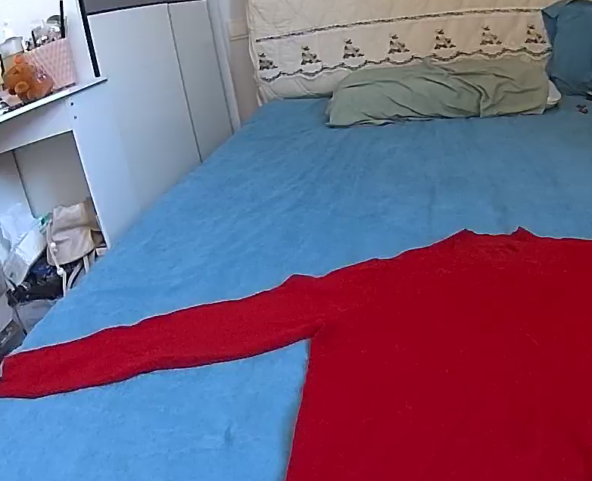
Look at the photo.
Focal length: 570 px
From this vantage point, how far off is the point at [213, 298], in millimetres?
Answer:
741 millimetres or so.
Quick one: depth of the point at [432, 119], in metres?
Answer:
Roughly 1.540 metres from the viewpoint.
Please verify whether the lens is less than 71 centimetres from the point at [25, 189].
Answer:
No
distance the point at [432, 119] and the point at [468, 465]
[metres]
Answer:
~1.283 metres
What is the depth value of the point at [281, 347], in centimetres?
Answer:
I'd estimate 60.6 centimetres.
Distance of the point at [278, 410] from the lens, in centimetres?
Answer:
51.0 centimetres.
